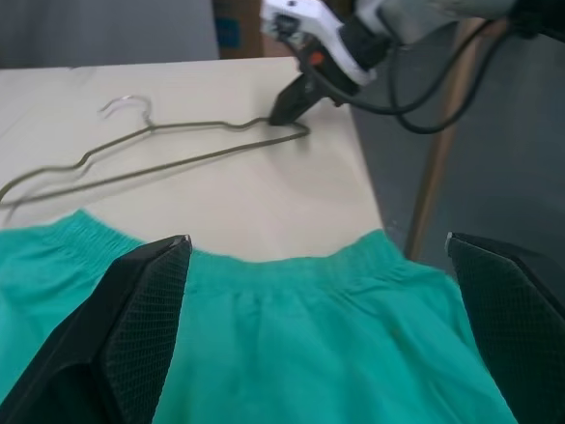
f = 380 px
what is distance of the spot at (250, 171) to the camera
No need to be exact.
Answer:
35 centimetres
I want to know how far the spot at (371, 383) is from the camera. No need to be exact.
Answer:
19 centimetres
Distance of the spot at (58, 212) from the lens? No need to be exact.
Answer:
32 centimetres
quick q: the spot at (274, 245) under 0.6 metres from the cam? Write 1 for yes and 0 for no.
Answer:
1
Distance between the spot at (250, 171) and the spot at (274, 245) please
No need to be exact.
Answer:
10 centimetres
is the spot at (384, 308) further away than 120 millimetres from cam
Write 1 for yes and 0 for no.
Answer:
1
